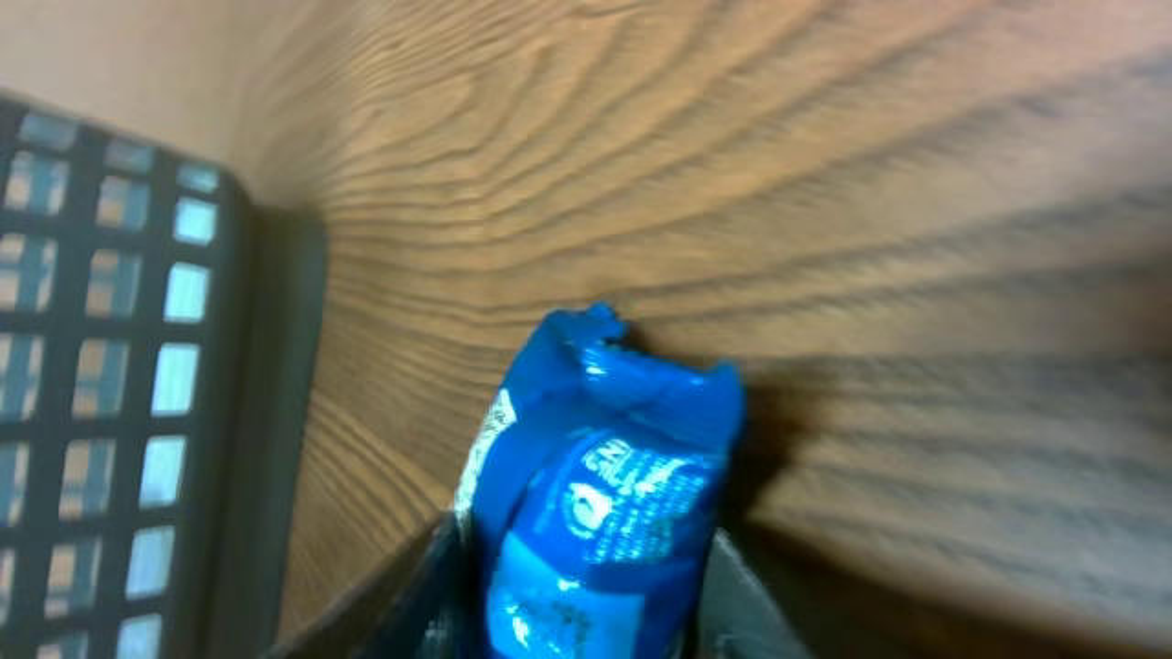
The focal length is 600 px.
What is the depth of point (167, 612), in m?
0.241
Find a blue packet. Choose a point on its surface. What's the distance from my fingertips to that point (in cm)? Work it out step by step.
Where the fingertips would meet: pixel (579, 544), depth ≈ 9.5 cm
Blue packet: pixel (592, 478), depth ≈ 7.8 cm
Ahead = object depth − fingertip depth = 7.8 − 9.5 = -1.7 cm
Right of the fingertips ≈ 0.2 cm
Down from the fingertips ≈ -1.5 cm
Straight-line distance = √(ahead² + right² + down²) = √((-1.7)² + 0.2² + (-1.5)²) = 2.3 cm
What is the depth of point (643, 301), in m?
0.120
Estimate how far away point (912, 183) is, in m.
0.083
